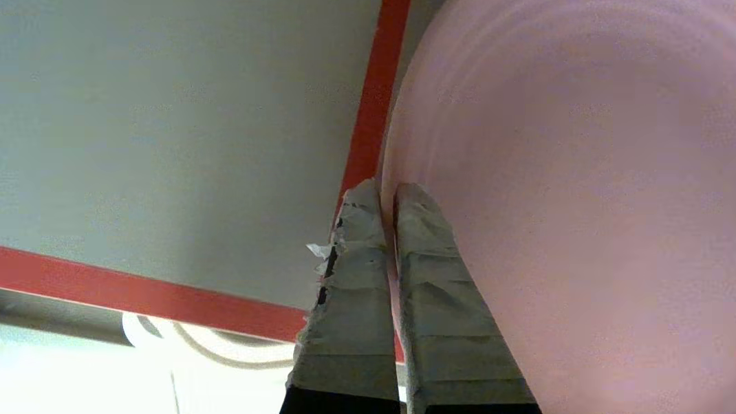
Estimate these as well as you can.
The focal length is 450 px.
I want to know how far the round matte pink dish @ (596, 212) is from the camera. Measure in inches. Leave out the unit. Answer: 7
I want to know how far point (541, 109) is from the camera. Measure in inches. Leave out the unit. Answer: 7
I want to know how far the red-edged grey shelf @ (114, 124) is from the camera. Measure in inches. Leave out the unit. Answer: 4
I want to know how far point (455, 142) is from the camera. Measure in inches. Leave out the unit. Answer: 6
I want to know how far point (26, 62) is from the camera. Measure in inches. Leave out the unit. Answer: 4
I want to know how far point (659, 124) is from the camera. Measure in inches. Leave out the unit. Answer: 7
